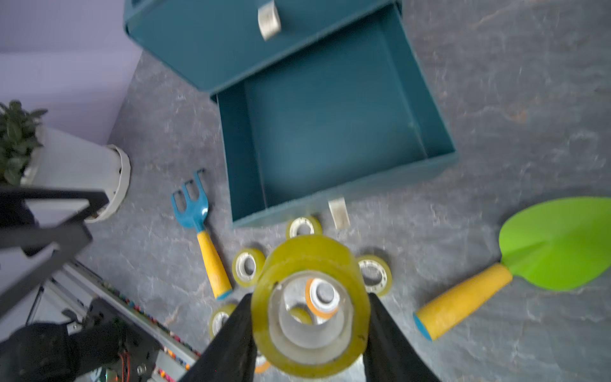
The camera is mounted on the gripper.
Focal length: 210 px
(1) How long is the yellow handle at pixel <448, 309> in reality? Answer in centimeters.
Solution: ~10.5 cm
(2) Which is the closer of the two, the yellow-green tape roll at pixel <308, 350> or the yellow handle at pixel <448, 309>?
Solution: the yellow-green tape roll
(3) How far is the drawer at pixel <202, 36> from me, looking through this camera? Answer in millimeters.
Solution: ~159 mm
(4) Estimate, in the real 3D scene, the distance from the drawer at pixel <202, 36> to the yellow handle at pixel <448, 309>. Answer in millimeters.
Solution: ~306 mm
